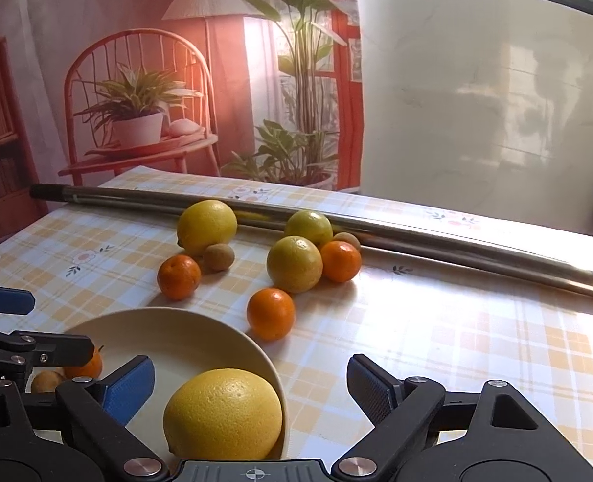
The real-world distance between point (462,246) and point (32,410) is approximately 351mm.
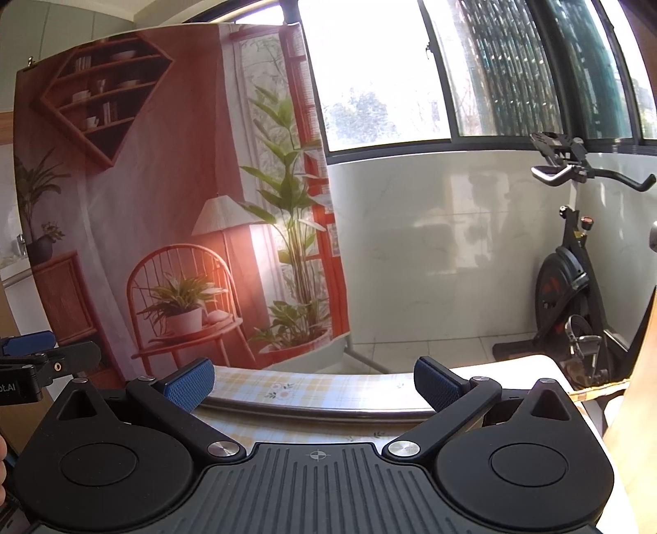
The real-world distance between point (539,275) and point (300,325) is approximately 1178mm.
